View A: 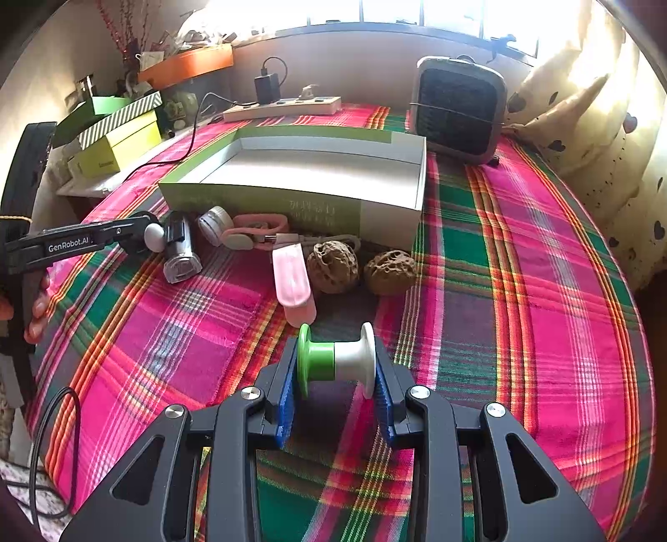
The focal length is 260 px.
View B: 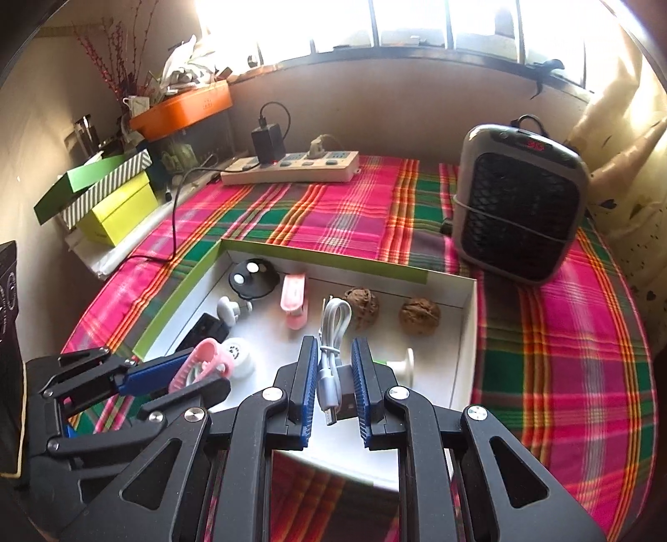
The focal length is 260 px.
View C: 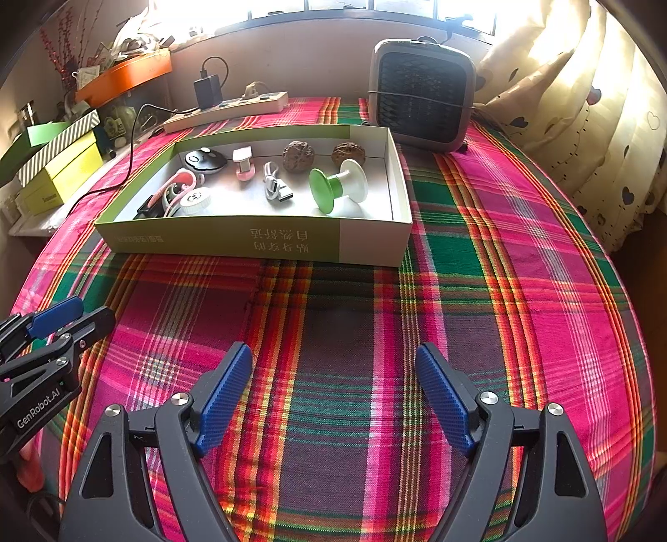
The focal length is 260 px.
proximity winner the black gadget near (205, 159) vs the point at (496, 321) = The point at (496, 321)
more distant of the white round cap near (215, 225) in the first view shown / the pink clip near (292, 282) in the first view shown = The white round cap
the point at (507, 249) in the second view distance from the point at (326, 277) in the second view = 15.9 cm
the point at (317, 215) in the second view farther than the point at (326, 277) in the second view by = 8.6 cm
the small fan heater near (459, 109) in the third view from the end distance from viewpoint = 21.8 cm
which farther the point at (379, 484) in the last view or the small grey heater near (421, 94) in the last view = The small grey heater near (421, 94) in the last view
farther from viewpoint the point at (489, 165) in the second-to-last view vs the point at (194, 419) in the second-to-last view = The point at (489, 165) in the second-to-last view
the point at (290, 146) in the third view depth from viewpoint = 19.7 cm
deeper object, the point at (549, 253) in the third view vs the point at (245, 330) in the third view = The point at (549, 253) in the third view
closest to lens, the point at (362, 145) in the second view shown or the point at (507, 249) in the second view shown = The point at (507, 249) in the second view shown
